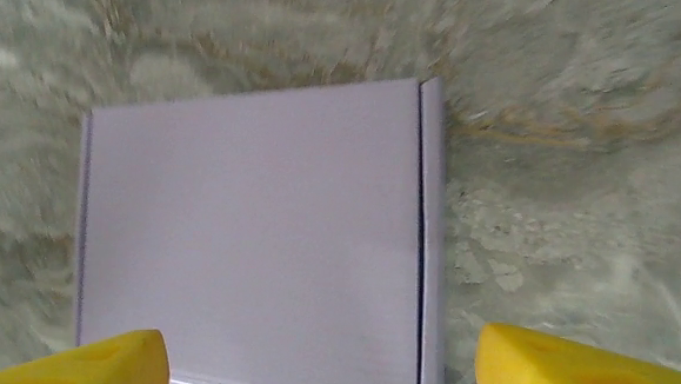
Q: distance from fingertips to the box @ 264,226 (cm)? A rough figure will do. Don't use digits.
A: twelve centimetres
